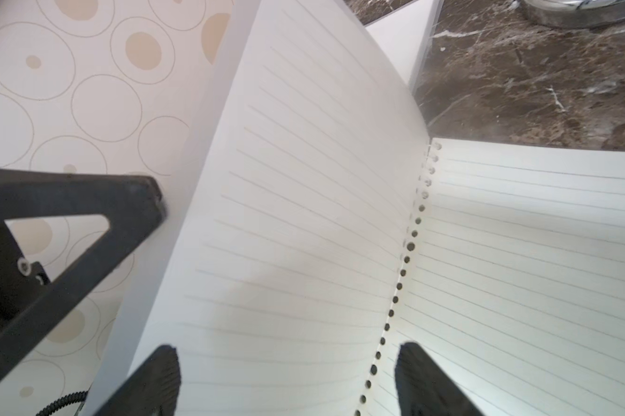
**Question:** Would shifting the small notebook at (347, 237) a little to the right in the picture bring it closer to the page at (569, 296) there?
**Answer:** Yes.

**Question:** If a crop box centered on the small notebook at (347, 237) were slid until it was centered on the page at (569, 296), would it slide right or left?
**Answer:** Right.

